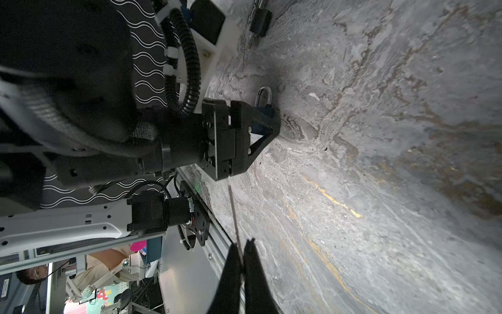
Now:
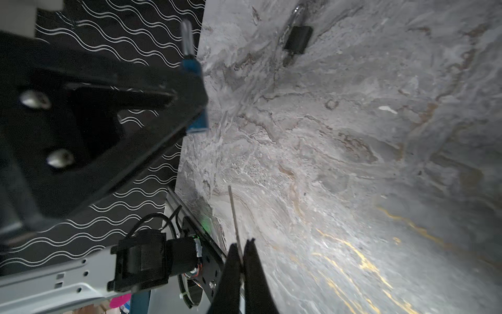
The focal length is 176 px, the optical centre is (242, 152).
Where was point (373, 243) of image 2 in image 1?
[296, 200]
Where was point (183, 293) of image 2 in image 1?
[182, 239]
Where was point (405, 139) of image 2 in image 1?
[321, 121]
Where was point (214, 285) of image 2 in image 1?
[202, 232]
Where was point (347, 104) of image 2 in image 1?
[290, 89]
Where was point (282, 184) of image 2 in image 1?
hidden
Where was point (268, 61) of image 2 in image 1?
[240, 40]
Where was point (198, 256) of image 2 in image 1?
[191, 211]
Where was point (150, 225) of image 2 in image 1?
[154, 188]
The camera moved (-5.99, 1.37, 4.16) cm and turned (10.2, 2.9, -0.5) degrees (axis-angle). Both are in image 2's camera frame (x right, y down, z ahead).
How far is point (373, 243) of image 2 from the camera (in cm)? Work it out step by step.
Match in image 1: (296, 200)
Lens distortion: small, but non-square pixels can throw off triangulation
Depth ≈ 14.9 cm
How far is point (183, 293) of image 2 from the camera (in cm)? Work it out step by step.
Match in image 1: (182, 239)
Lens distortion: small, but non-square pixels can throw off triangulation
Depth ≈ 39.2 cm
